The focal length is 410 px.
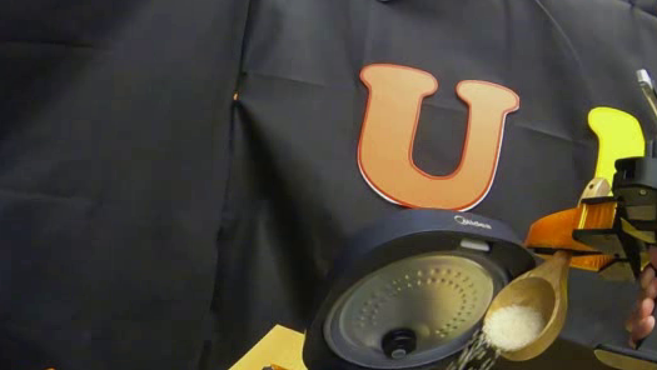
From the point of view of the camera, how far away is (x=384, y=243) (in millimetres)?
314

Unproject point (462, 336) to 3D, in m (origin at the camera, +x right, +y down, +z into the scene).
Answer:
(0.166, 0.180, 0.404)

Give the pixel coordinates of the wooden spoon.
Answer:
(532, 310)

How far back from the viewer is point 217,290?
0.924 m

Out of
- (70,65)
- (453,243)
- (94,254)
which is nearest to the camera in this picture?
(453,243)

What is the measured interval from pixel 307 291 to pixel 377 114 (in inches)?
17.63

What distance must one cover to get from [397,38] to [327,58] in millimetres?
166

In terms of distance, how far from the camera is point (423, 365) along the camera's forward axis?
0.414 meters

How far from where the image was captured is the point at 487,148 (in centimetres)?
70.2

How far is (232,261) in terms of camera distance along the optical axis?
0.910 m

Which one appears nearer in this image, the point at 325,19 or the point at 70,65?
the point at 70,65

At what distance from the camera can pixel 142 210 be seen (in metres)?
0.764

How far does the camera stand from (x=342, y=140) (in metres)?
0.811

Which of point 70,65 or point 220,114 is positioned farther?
point 220,114

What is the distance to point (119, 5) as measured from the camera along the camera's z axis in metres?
0.647

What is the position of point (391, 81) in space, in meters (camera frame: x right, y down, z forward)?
(0.141, -0.233, 0.788)

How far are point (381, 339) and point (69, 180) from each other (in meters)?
0.649

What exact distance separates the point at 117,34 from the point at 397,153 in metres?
0.611
